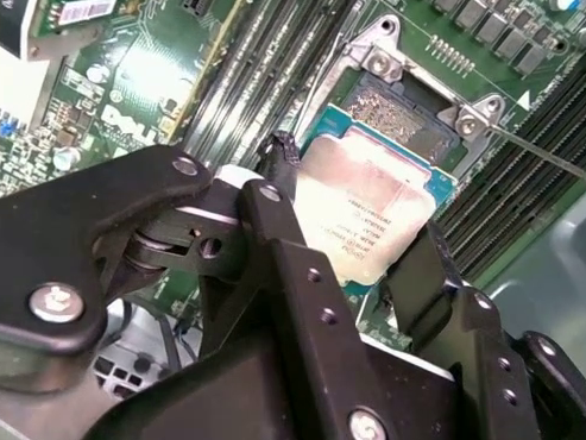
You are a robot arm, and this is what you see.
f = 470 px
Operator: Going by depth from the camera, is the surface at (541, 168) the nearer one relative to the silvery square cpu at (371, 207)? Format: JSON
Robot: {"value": false}
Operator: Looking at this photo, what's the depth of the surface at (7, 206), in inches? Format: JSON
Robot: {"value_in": 2.9}
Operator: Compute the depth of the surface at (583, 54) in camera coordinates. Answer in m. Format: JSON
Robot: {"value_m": 0.184}
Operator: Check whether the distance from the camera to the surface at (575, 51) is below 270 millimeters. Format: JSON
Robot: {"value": true}
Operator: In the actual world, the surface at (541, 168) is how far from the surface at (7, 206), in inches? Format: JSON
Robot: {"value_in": 8.1}
